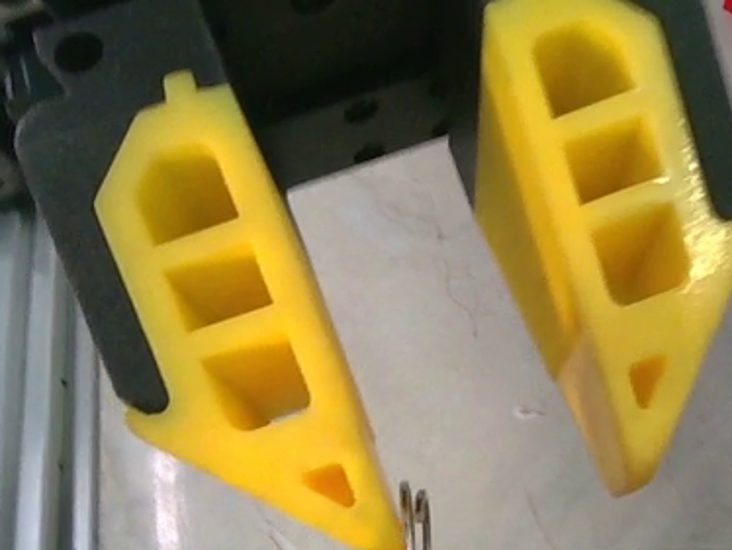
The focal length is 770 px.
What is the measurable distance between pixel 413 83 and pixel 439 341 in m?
0.182

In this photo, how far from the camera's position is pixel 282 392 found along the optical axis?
0.103m

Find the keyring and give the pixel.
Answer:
(411, 525)

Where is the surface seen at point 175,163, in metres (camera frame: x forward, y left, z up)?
(0.094, 0.023, 0.013)

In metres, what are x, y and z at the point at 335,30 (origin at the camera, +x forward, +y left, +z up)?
(0.121, 0.004, 0.037)

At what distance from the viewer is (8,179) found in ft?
1.245

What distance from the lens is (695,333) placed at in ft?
0.302

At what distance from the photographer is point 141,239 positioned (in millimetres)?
92

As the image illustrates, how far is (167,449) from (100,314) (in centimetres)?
1.8

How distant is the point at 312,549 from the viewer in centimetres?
26.6

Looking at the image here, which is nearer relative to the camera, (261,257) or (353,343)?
(261,257)

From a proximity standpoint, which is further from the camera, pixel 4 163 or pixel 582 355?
pixel 4 163

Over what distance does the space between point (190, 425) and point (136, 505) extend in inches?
8.48

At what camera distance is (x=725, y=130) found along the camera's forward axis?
9.3cm

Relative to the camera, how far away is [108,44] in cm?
9.9

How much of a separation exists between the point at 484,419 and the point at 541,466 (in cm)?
2.7

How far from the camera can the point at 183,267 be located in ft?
0.301

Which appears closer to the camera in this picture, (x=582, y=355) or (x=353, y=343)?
(x=582, y=355)
